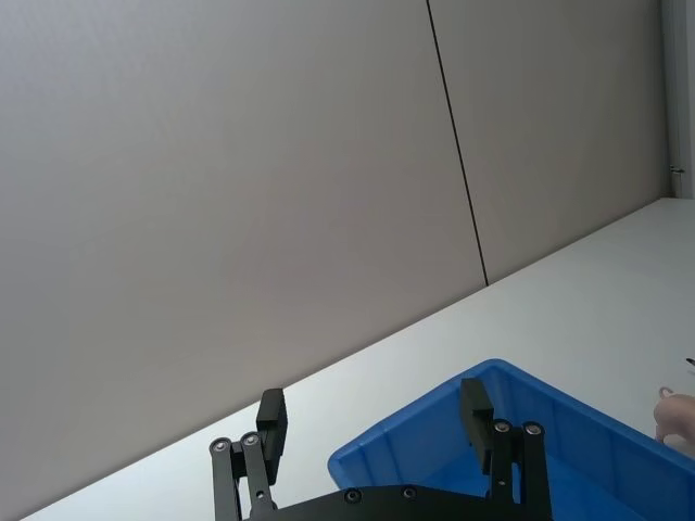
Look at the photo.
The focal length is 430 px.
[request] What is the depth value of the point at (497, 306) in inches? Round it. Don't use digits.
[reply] twenty-four inches
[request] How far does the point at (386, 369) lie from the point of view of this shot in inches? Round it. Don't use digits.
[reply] twenty-one inches
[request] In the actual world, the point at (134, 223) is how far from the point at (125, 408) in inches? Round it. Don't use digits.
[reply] nine inches
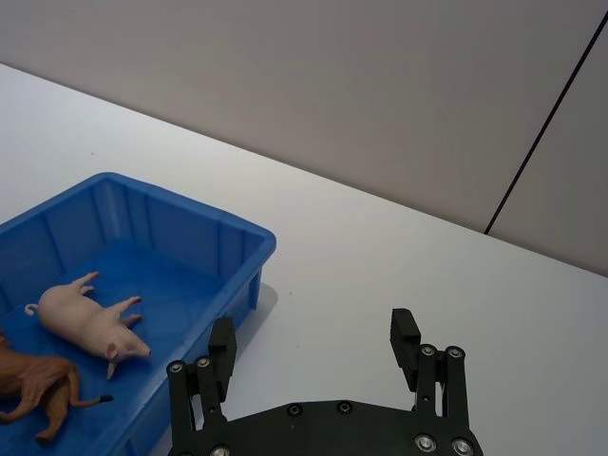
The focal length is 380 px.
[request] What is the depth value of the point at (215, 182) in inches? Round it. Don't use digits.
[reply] nineteen inches
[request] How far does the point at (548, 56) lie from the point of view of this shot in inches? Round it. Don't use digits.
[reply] fourteen inches
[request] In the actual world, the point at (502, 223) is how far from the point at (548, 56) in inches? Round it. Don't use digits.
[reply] seven inches
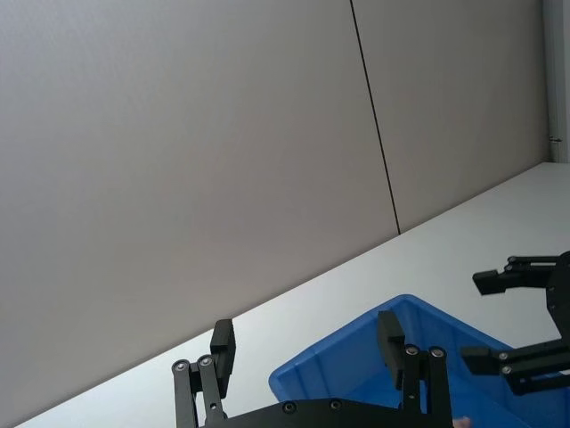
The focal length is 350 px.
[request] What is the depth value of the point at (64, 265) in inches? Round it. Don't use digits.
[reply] eighteen inches
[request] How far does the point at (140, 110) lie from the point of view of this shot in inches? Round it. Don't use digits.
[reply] nineteen inches
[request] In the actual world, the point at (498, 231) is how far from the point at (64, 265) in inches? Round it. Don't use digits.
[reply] twenty-six inches
